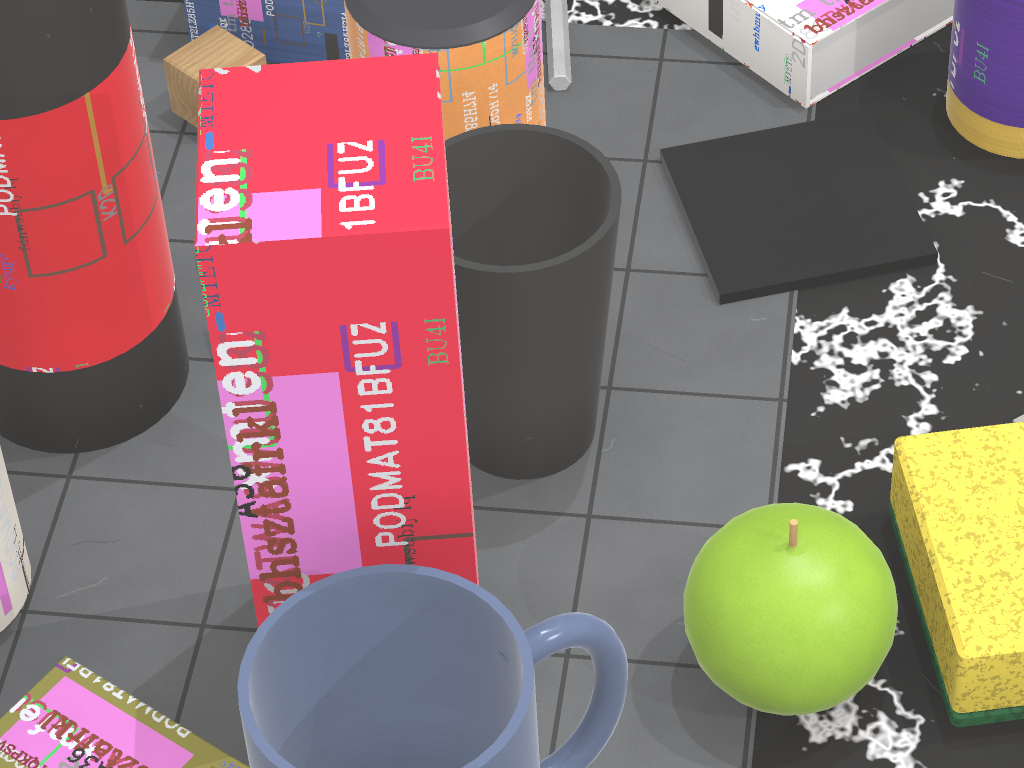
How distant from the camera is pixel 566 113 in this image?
1.091m

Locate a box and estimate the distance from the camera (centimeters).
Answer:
(334, 317), 75.3 centimeters

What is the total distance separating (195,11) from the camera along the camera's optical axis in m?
1.111

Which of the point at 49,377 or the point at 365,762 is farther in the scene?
the point at 49,377

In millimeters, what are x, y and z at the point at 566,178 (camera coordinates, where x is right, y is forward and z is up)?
(18, 929, 67)

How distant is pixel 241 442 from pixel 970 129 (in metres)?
0.390

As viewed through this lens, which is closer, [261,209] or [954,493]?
[261,209]

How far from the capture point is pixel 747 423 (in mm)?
974

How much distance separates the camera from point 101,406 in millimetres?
965

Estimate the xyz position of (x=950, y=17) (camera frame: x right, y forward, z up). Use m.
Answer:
(0.172, 1.119, 0.144)

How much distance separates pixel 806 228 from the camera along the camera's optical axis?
1.033 m

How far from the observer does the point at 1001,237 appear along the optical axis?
1.034 metres

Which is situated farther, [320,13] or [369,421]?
[320,13]

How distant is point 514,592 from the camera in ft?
3.040

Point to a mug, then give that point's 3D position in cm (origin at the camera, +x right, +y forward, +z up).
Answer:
(414,677), at (-2.8, 82.9, -8.5)

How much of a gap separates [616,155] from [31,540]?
0.890ft

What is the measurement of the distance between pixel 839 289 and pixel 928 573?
0.160 meters

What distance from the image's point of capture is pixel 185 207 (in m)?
1.063

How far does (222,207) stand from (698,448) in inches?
10.80
